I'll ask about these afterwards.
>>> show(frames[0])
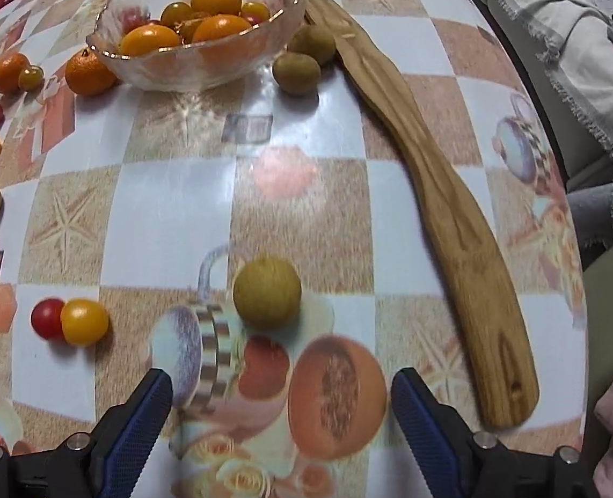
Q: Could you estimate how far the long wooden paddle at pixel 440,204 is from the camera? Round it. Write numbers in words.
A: Fourteen centimetres
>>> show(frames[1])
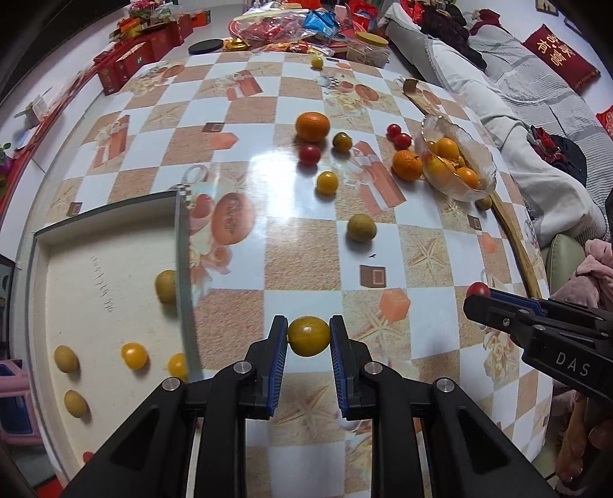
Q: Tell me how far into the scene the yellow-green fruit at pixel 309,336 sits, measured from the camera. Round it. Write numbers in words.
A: Eleven centimetres
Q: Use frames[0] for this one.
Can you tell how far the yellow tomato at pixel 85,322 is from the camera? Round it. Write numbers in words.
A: Eleven centimetres
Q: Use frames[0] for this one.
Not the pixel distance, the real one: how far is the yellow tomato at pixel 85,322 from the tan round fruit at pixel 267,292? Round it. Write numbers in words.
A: Eight centimetres
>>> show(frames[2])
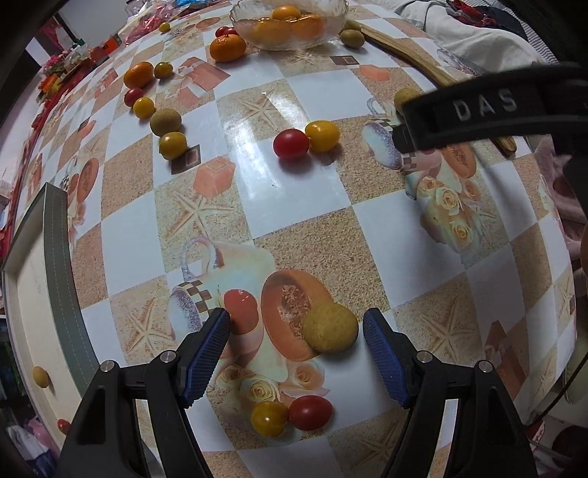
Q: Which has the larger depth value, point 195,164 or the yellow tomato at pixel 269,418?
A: Point 195,164
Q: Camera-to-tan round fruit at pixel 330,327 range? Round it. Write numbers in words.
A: Ten centimetres
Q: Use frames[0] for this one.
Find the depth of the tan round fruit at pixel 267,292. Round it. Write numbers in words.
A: Eleven centimetres
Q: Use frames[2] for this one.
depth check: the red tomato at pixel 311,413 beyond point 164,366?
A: Yes
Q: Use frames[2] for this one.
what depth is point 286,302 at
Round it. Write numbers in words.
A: Twelve centimetres
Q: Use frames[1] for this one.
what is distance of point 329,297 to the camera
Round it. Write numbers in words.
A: Nineteen centimetres
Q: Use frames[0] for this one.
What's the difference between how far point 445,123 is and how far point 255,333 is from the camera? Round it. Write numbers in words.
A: Three centimetres
